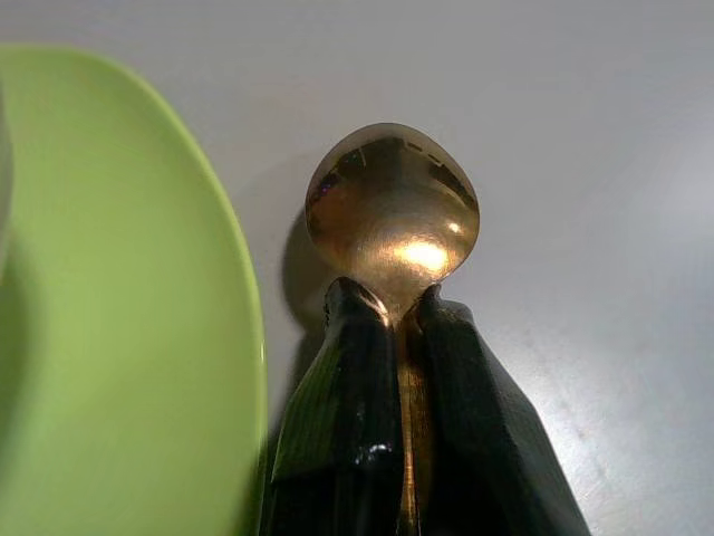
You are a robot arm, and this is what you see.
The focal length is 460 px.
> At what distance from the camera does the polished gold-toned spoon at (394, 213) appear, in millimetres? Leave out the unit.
98
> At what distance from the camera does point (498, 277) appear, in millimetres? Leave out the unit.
114
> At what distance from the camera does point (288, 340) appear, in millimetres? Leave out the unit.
105
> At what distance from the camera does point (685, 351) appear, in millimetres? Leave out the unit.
104
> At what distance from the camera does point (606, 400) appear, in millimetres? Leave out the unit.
101
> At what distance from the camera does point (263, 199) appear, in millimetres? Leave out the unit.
120
